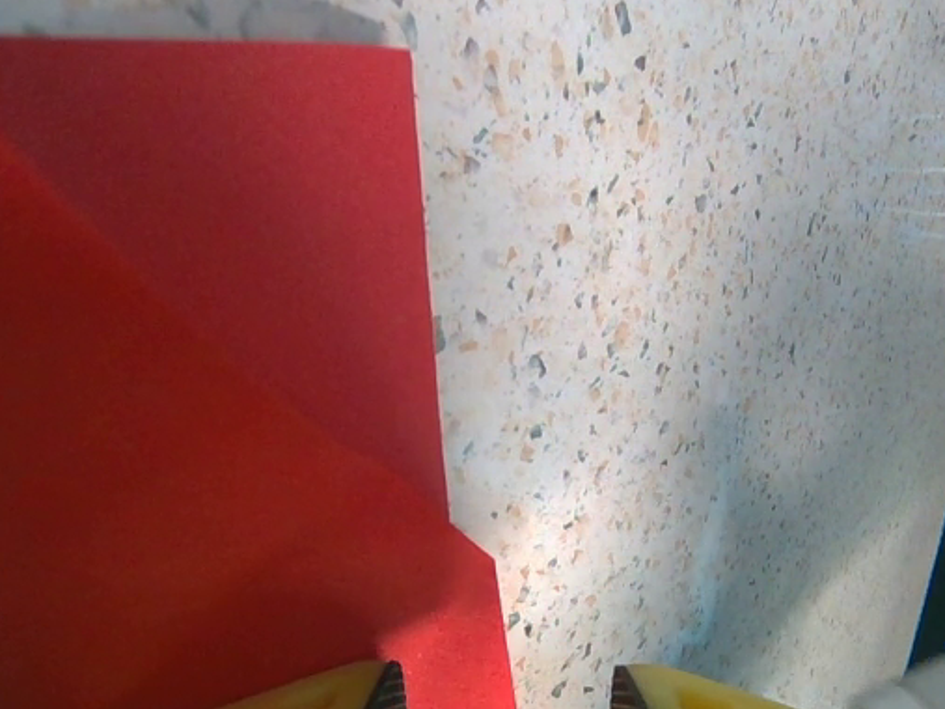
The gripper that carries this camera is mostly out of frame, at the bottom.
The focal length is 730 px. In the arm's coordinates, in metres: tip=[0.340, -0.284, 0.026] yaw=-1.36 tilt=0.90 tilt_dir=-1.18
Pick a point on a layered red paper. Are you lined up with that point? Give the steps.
Layered red paper: pixel (179, 396)
Spot straight below the gripper: (441, 663)
Error right in the picture ≈ -0.029 m
Error up in the picture ≈ 0.045 m
Picture right, in the arm's axes = (cos(yaw), sin(yaw)) = (cos(-1.36), sin(-1.36)) = (0.209, -0.978)
Picture up, in the arm's axes = (-sin(yaw), cos(yaw)) = (0.978, 0.209)
Move = error right * picture right + error up * picture up = -0.029 * (0.209, -0.978) + 0.045 * (0.978, 0.209) = (0.038, 0.038) m
Goal = tip + move = (0.340, -0.284) + (0.038, 0.038) = (0.378, -0.246) m
Length of the move = sqrt(0.038^2 + 0.038^2) = 0.054 m
Lined up (within 0.02 m)? 0.054 >= 0.02, so no
